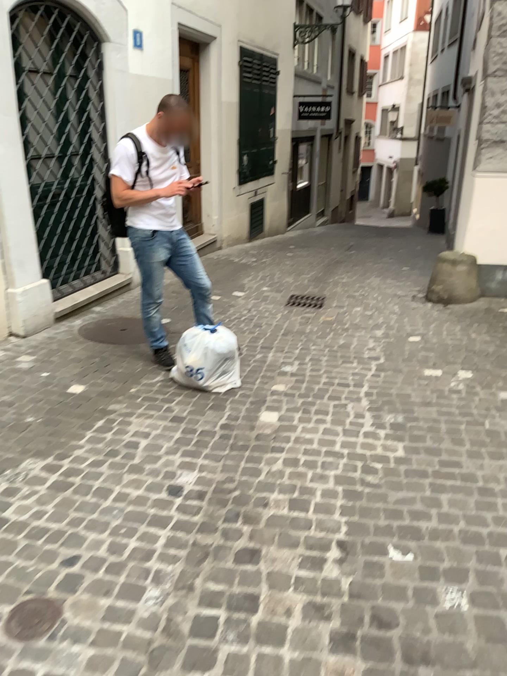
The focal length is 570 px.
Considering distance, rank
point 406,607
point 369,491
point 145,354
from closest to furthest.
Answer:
1. point 406,607
2. point 369,491
3. point 145,354

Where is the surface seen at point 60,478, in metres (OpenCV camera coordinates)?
(-0.88, 0.64, 2.56)

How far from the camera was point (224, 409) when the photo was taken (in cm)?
329

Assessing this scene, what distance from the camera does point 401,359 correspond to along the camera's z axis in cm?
401

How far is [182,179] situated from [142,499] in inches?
75.7

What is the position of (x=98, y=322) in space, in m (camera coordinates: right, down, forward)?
(-1.30, -0.11, 4.67)

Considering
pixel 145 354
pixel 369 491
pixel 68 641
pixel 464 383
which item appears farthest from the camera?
pixel 145 354

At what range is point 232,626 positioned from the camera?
180 cm

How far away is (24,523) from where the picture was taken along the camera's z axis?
7.43 ft

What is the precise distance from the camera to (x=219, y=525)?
2285 mm

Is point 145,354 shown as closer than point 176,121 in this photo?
No

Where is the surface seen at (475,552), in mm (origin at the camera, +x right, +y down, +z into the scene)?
(820, 802, 2100)

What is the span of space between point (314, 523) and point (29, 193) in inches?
131

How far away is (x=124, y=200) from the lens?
3473mm

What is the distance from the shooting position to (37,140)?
441 centimetres

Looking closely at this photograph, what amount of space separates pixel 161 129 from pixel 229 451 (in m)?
1.92

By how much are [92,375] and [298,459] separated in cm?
162

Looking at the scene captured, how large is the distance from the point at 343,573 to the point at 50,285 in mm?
3838

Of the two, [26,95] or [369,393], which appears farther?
[26,95]

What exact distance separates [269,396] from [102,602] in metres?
1.75

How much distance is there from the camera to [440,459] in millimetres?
2715

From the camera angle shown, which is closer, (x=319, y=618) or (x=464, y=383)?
(x=319, y=618)

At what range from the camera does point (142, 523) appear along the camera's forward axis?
7.53ft
